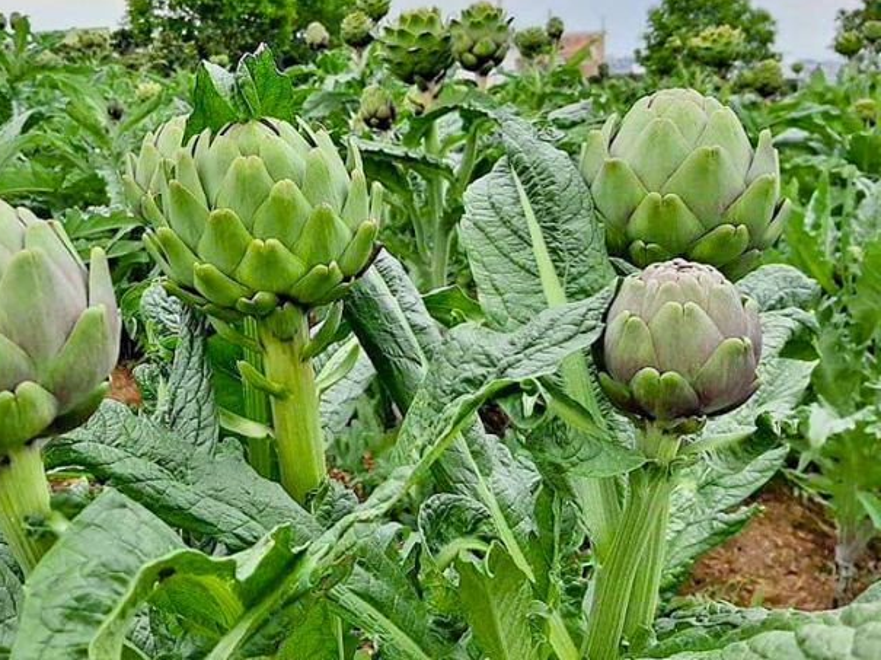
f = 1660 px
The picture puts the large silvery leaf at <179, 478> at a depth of 27.5 inches.
